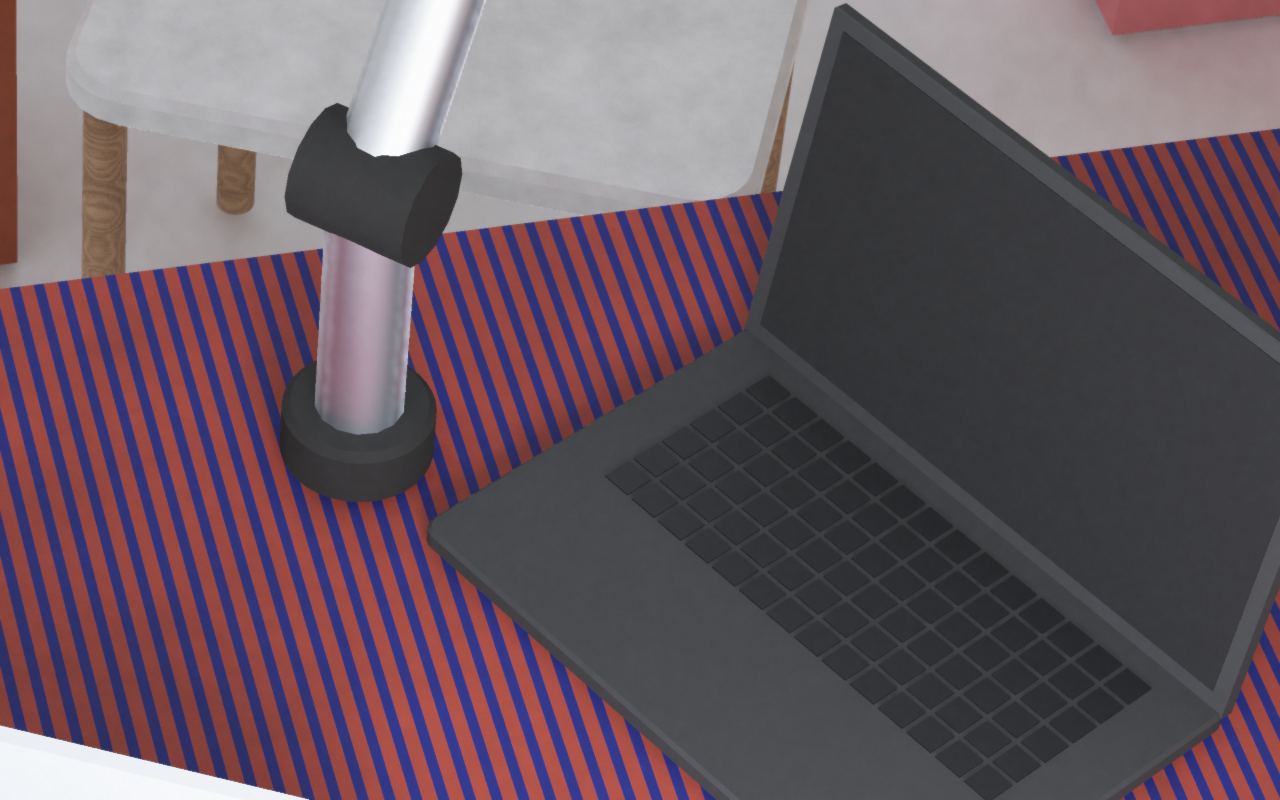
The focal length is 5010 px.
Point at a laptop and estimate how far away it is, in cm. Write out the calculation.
Location: (917, 484)
Edge pixels: (699, 783), (1139, 225)
Apparent size = √((1139 − 699)² + (783 − 225)²) = 711 px
True size ≈ 32.8 cm
Distance = focal length × true size ÷ apparent size = 5010 × 32.8 ÷ 711 = 231.1 cm
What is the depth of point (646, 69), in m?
3.14
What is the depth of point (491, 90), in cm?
311.3
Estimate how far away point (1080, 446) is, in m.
2.37
